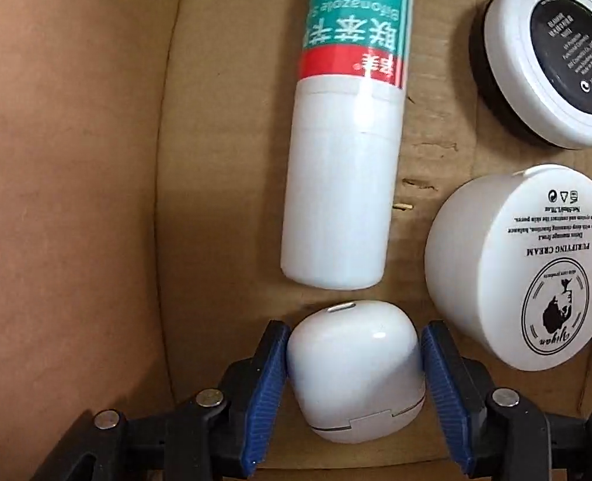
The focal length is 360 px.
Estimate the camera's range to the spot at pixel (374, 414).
Approximately 104mm.
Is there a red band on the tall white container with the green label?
Yes, it has a red band below the green part of its label.
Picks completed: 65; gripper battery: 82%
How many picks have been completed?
65 picks have been completed.
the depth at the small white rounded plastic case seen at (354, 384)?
Approximately 103mm.
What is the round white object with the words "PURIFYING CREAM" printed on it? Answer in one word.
Jar
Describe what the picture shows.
A gripper with blue-padded fingers is around a small white rounded case in a cardboard box that also holds a white bottle with a green and red label and two round containers.
